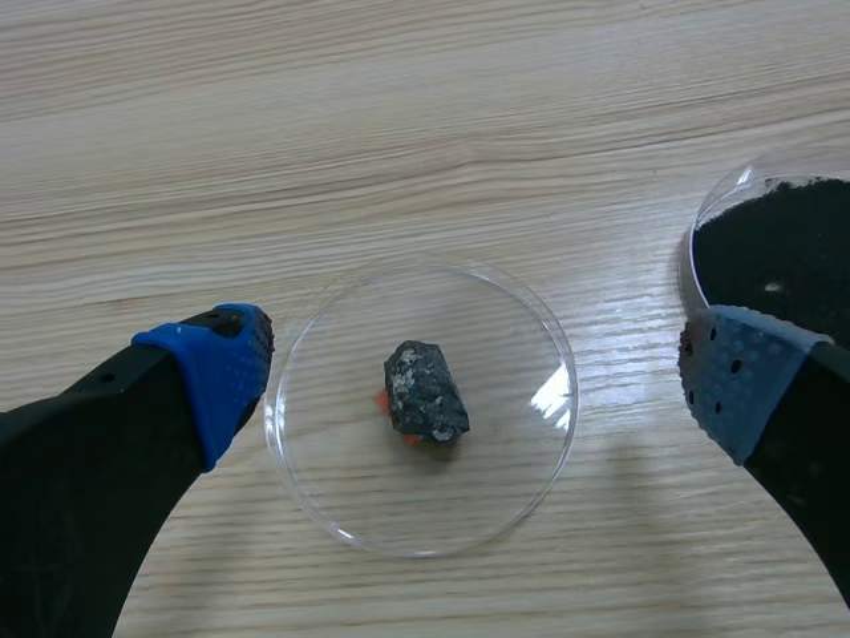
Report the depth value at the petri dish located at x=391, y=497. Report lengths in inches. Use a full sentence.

The depth of the petri dish located at x=391, y=497 is 5.8 in.

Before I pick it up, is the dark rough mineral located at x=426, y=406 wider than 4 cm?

No.

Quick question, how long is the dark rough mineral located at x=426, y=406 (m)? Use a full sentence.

The true length of the dark rough mineral located at x=426, y=406, not its pixel size, is 0.029 m.

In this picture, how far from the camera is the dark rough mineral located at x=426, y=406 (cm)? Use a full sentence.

In this image, the depth of the dark rough mineral located at x=426, y=406 is roughly 14.0 cm.

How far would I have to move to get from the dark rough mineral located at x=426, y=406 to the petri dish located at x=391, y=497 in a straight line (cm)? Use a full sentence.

The real-world distance between the dark rough mineral located at x=426, y=406 and the petri dish located at x=391, y=497 is approximately 3.0 cm.

